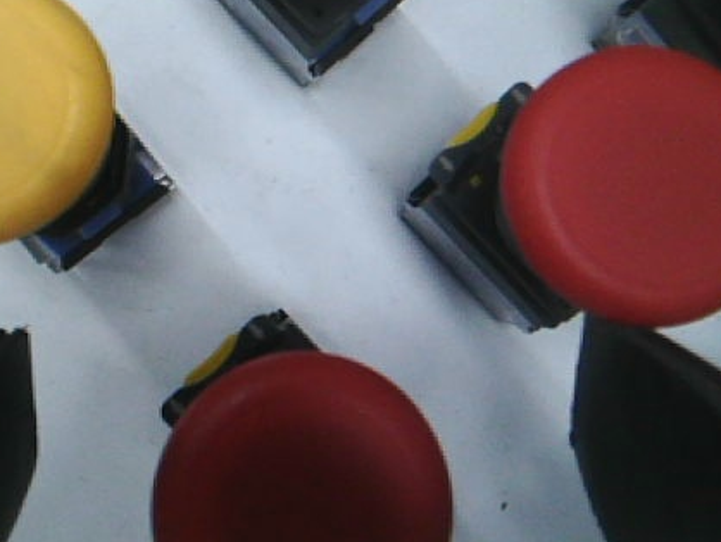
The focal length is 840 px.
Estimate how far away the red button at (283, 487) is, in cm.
10.7
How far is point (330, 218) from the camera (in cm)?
18.6
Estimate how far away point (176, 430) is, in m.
0.111
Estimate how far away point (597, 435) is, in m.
0.109
